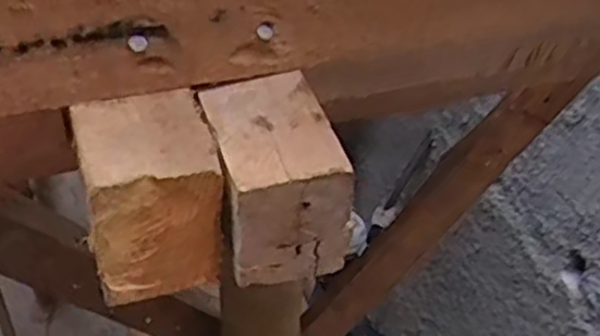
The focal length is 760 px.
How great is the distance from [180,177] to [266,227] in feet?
0.143

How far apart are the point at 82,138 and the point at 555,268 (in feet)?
8.150

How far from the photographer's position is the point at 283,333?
673mm

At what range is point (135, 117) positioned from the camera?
11.46 inches

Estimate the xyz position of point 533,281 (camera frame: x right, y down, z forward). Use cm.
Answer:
(82.4, 40.1, 269.5)

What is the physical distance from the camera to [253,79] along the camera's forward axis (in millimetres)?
319

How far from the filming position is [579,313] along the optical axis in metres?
2.442

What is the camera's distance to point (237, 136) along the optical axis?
295mm

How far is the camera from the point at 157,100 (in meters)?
0.299

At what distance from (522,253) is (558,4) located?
2.504 meters

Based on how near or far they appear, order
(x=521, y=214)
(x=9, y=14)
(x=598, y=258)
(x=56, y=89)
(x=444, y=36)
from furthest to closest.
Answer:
1. (x=521, y=214)
2. (x=598, y=258)
3. (x=444, y=36)
4. (x=56, y=89)
5. (x=9, y=14)

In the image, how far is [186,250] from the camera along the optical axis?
0.985 feet

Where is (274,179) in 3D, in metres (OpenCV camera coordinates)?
(-0.009, 0.004, 0.279)

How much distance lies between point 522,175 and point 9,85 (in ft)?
8.129

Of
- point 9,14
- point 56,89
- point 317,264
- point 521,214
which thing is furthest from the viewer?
point 521,214

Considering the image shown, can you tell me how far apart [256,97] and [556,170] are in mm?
2280

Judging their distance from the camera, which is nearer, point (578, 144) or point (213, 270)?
point (213, 270)

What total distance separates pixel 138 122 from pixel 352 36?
10.0cm

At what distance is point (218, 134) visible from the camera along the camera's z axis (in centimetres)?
29.6

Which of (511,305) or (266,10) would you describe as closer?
(266,10)

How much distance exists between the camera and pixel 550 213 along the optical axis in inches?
98.29

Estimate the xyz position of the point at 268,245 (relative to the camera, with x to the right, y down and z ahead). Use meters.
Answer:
(-0.013, 0.031, 0.307)

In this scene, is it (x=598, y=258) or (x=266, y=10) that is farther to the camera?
(x=598, y=258)
